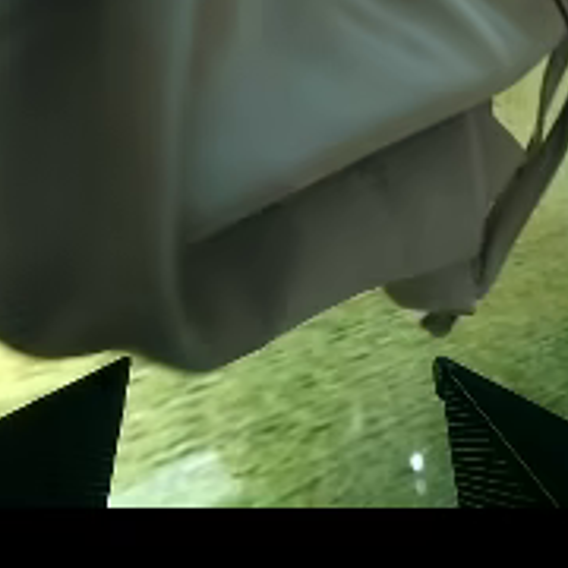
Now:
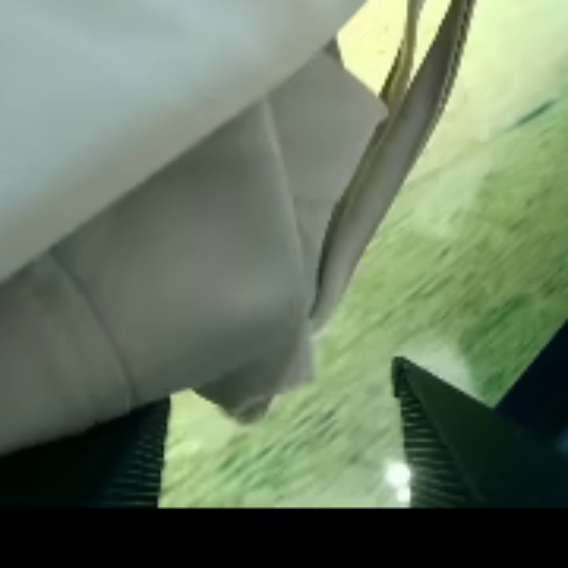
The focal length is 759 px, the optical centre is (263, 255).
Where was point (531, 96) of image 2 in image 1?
out of view
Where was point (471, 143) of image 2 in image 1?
out of view
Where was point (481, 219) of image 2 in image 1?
out of view
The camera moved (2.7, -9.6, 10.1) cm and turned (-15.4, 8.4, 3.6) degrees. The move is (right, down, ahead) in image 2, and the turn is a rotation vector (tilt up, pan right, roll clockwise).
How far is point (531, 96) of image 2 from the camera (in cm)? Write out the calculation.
Same point in image 1: out of view, so can't triangulate
Estimated depth ≈ 32.0 cm
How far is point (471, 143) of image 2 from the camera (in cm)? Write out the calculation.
Same point in image 1: out of view, so can't triangulate
Estimated depth ≈ 28.6 cm
